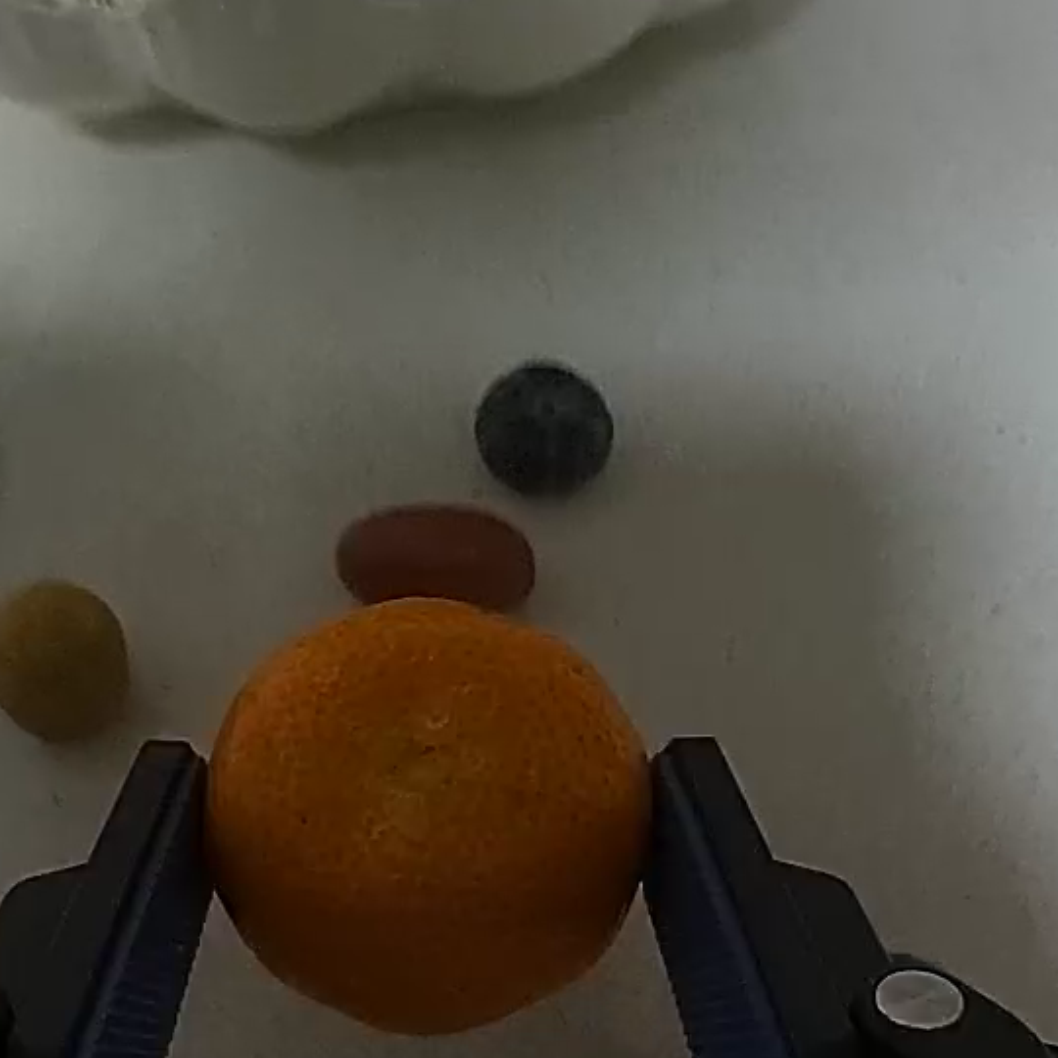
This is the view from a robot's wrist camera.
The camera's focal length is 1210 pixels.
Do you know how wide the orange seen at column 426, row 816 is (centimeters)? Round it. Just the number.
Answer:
4
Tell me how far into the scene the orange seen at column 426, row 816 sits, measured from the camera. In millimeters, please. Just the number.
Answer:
102
